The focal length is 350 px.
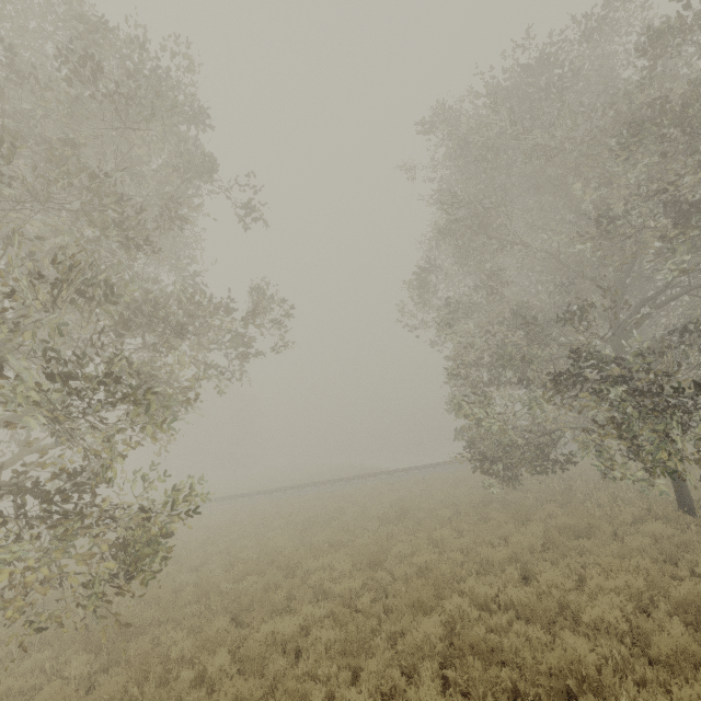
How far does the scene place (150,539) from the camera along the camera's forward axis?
6.48m

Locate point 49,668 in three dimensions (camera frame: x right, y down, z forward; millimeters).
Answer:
(-6159, 6518, 7180)

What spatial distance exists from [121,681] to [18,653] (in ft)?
13.1

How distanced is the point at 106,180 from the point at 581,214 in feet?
45.2

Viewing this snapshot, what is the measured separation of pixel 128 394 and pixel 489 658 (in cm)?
720

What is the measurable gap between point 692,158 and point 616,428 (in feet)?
22.1

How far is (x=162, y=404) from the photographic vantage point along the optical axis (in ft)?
18.9

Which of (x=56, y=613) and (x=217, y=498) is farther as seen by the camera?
(x=217, y=498)

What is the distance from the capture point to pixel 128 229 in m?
7.51

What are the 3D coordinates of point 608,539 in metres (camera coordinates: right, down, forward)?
(6.66, 4.88, 9.05)

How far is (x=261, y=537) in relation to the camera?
1563cm

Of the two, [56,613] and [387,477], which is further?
[387,477]

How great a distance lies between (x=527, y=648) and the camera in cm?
518

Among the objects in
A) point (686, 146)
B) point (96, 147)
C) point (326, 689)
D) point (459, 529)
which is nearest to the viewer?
point (326, 689)

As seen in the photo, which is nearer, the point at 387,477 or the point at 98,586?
the point at 98,586

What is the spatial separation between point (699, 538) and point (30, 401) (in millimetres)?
13758

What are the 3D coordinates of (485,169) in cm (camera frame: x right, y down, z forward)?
(450, -603, 1166)

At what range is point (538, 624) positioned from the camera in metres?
6.20

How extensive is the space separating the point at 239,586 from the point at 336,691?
5362mm

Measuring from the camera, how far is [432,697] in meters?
4.47

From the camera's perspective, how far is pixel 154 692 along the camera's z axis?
5.21 m

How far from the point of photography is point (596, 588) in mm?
7105

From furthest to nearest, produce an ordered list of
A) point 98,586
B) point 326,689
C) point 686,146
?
1. point 686,146
2. point 98,586
3. point 326,689
